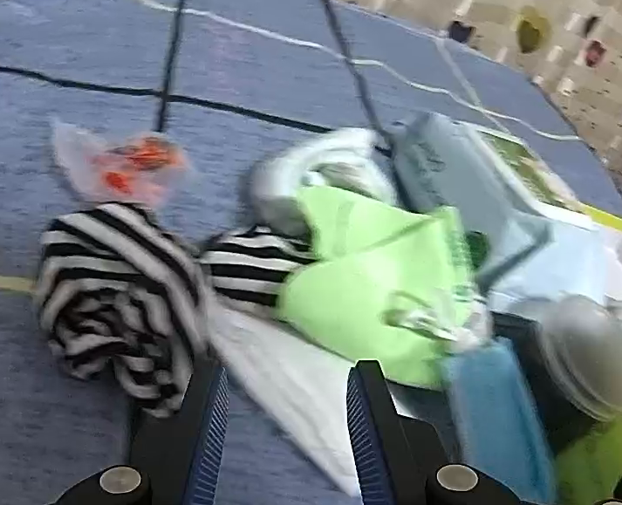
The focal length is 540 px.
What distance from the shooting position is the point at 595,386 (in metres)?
0.22

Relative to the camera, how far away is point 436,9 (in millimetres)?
703

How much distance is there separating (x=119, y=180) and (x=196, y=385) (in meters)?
0.16

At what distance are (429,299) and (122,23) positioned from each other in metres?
0.31

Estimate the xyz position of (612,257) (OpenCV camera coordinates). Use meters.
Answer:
(0.283, 0.006, 0.447)

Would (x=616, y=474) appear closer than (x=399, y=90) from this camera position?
Yes

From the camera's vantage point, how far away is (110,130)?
28.5 centimetres

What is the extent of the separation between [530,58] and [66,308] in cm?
81.0

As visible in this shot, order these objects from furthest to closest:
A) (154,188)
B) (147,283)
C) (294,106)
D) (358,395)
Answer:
1. (294,106)
2. (154,188)
3. (147,283)
4. (358,395)

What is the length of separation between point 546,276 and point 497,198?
2.07 inches

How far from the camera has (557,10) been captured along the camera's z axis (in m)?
0.71

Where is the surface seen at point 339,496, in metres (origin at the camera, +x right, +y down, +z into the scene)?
(0.012, 0.097, 0.199)

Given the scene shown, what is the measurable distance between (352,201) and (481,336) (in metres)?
0.09

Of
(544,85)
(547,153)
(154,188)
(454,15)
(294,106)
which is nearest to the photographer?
(154,188)

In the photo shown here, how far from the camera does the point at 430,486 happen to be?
7.8 cm

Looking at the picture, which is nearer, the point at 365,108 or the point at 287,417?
the point at 287,417

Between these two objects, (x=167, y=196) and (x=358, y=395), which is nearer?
(x=358, y=395)

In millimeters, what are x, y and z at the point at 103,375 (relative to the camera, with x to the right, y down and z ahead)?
(-79, 48, 192)

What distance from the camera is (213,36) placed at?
41.0 cm

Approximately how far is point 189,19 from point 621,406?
1.366ft

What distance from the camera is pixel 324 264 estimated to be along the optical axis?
20.2 cm

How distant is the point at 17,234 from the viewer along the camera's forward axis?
0.709ft

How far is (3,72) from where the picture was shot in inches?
11.06
